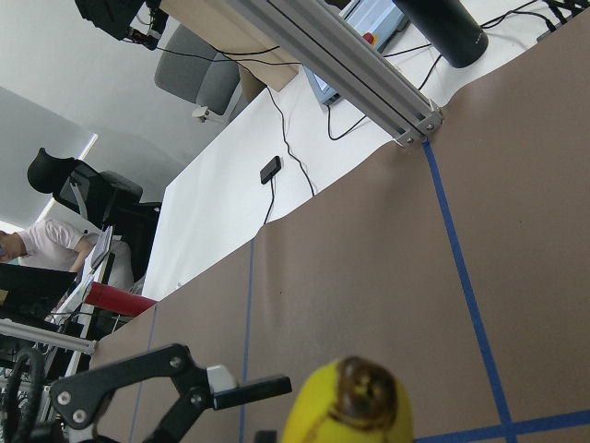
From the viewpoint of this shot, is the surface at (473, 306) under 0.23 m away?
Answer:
no
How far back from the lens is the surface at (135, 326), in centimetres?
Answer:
113.9 cm
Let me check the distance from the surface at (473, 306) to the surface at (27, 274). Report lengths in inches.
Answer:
77.7 in
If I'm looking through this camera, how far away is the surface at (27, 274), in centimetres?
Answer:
186.1 cm
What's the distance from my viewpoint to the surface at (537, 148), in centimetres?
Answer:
45.7 cm
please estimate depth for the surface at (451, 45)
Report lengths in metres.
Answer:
0.701 m
